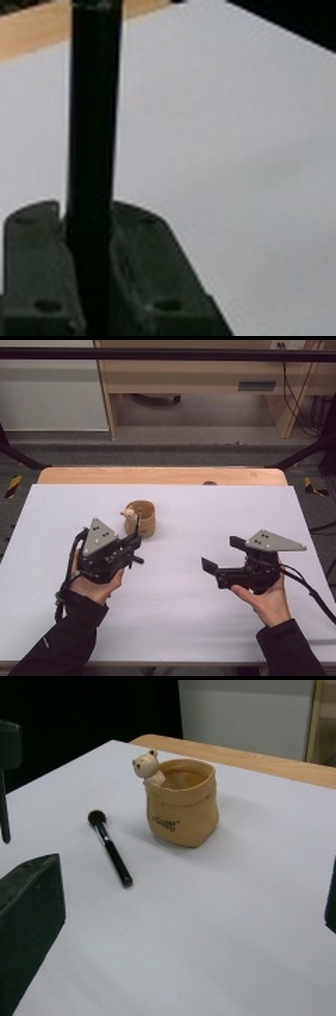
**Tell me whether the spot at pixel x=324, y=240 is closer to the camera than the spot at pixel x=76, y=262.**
no

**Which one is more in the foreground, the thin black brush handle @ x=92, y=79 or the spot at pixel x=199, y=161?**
the thin black brush handle @ x=92, y=79

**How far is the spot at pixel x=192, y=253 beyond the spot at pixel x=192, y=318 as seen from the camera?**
around 286 millimetres

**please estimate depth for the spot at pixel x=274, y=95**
around 512 millimetres

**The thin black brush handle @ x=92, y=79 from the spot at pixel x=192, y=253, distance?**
around 282 millimetres

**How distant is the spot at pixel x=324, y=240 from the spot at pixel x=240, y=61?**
around 199 millimetres

